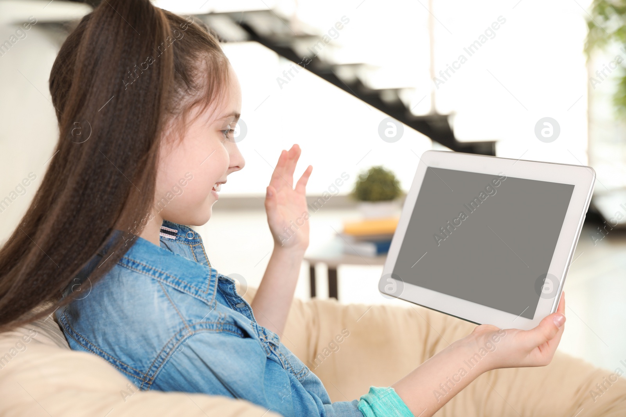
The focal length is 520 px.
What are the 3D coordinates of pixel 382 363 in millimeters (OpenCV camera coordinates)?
(179, 398, 1345)

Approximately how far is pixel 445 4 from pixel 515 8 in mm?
599

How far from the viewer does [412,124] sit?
4.25 metres

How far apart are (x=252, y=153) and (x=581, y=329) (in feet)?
12.0

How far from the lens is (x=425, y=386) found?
2.60 feet

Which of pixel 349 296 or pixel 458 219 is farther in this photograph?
pixel 349 296

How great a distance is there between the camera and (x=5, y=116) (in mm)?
3613

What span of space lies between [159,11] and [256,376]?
0.55 meters

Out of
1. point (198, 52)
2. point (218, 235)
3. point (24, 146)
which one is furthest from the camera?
point (218, 235)

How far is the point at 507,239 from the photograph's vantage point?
0.89 metres

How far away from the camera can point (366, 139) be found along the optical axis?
5.39 m

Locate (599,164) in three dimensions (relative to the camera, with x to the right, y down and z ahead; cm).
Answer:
(238, -37, 436)

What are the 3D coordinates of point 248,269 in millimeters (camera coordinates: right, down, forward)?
(-450, 427, 3645)

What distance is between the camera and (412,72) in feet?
16.4

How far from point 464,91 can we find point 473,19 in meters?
0.62

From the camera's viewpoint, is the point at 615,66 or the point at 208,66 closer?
the point at 208,66

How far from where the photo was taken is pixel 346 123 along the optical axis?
5.40 metres

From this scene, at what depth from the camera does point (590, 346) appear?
230cm

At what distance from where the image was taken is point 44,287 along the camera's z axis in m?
0.70

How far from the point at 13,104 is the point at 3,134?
0.79 ft

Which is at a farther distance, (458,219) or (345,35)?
(345,35)

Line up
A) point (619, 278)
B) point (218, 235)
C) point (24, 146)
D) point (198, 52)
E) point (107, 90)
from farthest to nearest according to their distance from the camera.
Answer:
point (218, 235), point (24, 146), point (619, 278), point (198, 52), point (107, 90)

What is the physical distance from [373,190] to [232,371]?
1.41 m
